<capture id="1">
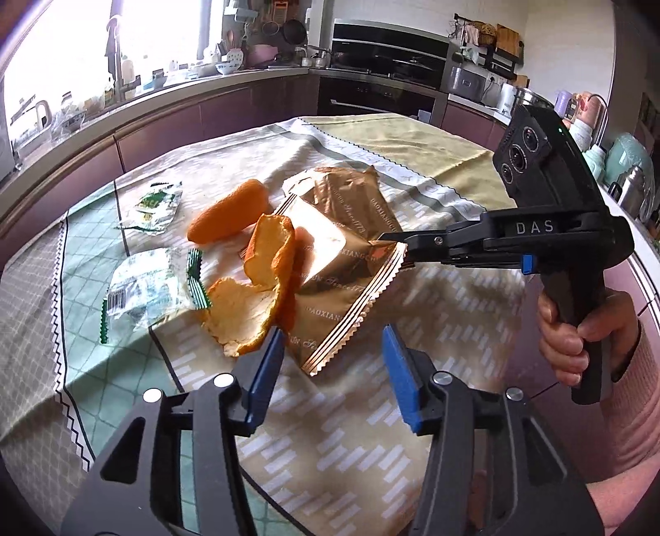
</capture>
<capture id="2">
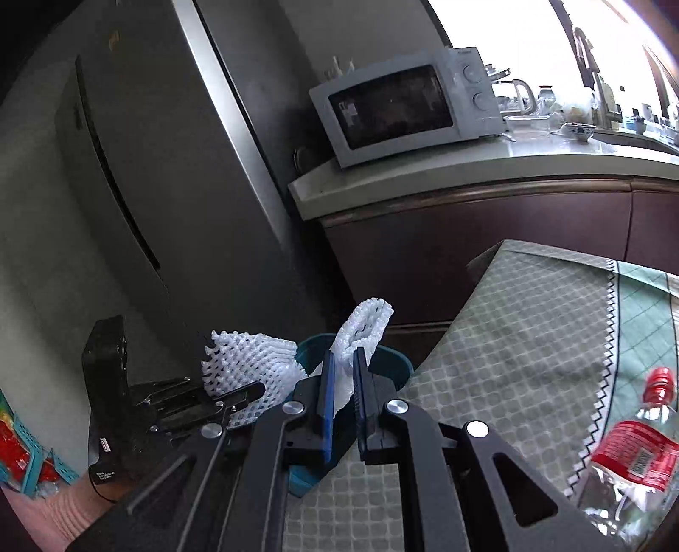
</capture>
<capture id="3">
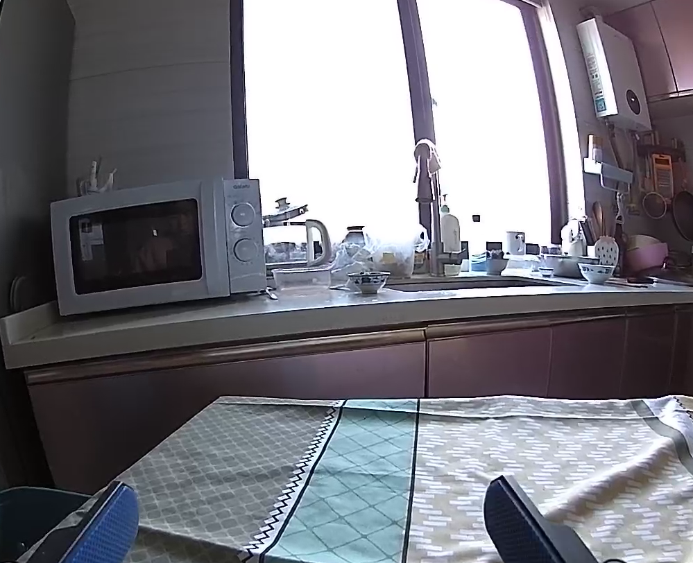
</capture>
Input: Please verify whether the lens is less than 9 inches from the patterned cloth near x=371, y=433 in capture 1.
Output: yes
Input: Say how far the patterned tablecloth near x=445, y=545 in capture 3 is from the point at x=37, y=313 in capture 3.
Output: Straight line: 31.7 inches.
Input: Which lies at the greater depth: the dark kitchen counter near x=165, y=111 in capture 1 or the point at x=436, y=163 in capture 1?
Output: That would be the dark kitchen counter near x=165, y=111 in capture 1.
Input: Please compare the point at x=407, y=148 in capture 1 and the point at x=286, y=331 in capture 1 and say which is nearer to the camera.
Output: The point at x=286, y=331 in capture 1, it seems.
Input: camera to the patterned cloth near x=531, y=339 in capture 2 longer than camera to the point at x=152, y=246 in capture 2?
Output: no
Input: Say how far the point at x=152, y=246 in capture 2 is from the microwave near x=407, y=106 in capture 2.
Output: Estimated: 30.4 inches.
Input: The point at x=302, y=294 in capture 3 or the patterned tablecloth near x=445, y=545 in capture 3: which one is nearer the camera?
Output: The patterned tablecloth near x=445, y=545 in capture 3 is closer to the camera.
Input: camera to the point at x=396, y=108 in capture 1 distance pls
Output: Depth: 53.4 inches.
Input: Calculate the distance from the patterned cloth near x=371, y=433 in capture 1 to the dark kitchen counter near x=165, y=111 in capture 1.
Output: My estimate is 32.4 inches.
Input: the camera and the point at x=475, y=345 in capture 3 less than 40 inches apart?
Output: yes
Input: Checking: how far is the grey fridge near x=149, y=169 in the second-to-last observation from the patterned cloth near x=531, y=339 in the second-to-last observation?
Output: The distance is about 29.1 inches.
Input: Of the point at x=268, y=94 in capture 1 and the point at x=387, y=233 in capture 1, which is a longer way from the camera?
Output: The farther one is the point at x=268, y=94 in capture 1.
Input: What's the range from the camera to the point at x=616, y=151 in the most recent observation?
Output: The camera is 67.2 inches from the point at x=616, y=151 in the most recent observation.
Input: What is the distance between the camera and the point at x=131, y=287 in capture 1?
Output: I'd say 4.7 inches.
